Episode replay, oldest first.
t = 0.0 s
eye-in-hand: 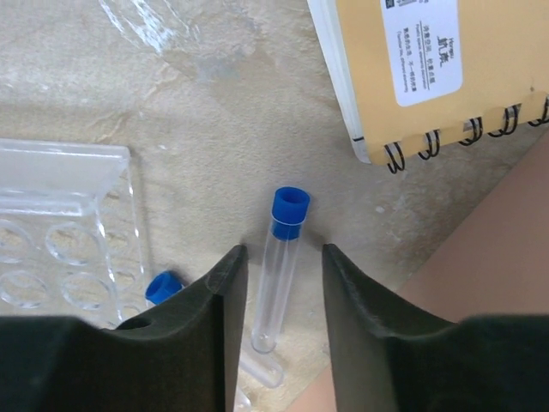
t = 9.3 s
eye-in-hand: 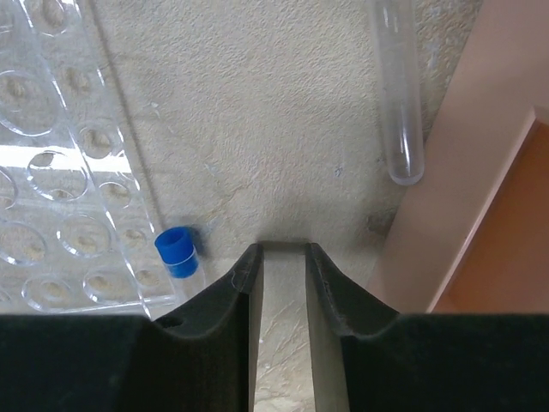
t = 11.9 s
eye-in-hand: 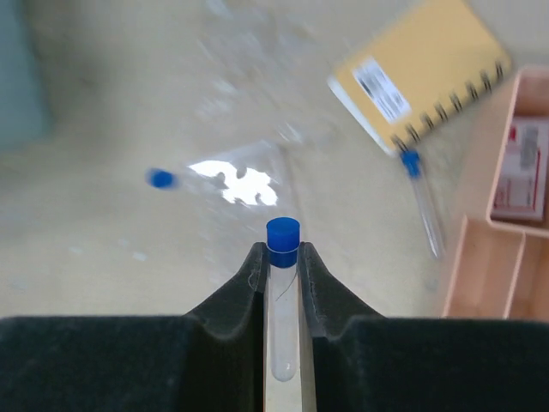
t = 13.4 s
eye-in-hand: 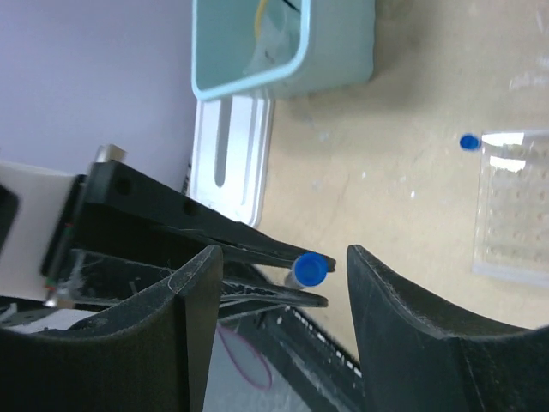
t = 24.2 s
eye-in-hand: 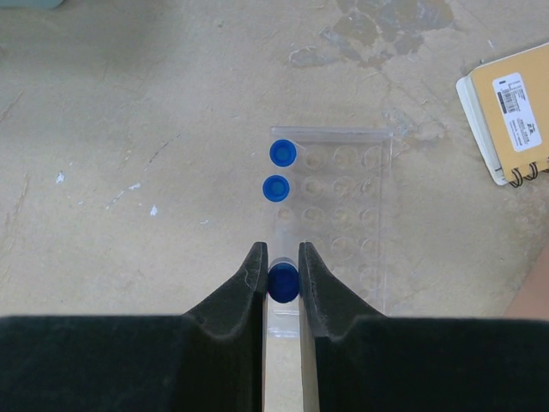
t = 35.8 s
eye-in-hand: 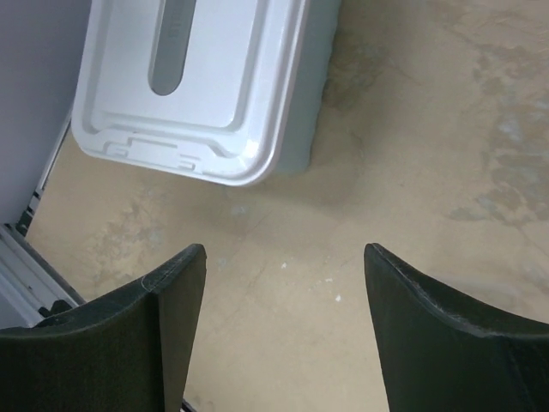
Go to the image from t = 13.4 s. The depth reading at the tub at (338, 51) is 0.386 m.
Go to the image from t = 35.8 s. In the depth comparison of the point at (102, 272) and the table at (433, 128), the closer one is the table at (433, 128).
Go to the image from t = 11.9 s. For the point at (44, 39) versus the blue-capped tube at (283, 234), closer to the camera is the blue-capped tube at (283, 234).
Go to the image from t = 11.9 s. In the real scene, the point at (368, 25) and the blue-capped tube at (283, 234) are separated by 0.232 m, point to point.
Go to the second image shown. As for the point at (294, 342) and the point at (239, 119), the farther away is the point at (294, 342).
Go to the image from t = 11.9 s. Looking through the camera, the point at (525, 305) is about 0.254 m away.
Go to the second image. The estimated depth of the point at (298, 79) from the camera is 0.120 m.
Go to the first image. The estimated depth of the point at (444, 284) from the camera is 0.144 m.
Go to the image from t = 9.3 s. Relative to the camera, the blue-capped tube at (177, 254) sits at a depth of 0.138 m.
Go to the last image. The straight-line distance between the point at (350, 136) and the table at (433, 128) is 0.084 m.
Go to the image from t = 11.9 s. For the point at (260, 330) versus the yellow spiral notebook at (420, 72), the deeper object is the yellow spiral notebook at (420, 72).
